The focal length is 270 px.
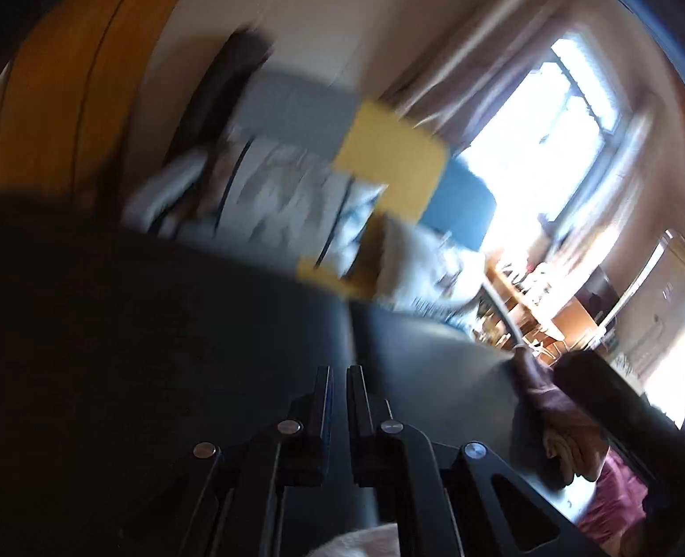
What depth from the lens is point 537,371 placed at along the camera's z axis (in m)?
0.71

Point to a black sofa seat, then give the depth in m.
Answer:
[168,324], 0.301 m

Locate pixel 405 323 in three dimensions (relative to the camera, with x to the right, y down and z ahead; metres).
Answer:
(0.141, 0.100, 0.591)

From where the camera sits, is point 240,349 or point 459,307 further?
point 459,307

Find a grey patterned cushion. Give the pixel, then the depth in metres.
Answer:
[279,191], 0.782 metres

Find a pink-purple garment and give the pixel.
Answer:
(619,501)

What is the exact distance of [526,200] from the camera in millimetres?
1460

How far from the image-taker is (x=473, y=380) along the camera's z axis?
0.54 metres

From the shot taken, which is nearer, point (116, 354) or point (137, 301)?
point (116, 354)

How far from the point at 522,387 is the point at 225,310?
800 millimetres

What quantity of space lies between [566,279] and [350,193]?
1734 mm

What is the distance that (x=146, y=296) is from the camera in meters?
0.31

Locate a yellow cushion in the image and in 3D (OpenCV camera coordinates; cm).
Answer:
(389, 156), at (17.3, -45.2, 92.4)

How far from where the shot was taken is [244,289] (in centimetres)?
42.7

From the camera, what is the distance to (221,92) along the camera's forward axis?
754 mm

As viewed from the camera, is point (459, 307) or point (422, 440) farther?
point (459, 307)

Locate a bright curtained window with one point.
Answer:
(544, 147)

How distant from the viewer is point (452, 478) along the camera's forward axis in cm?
5.7

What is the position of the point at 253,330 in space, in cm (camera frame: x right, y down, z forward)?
(-12.7, 7.3, 37.0)

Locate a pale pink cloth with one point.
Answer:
(358,545)

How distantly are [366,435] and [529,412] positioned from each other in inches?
29.29

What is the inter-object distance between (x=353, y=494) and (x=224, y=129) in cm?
102.4

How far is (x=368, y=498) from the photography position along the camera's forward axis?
23.6 centimetres
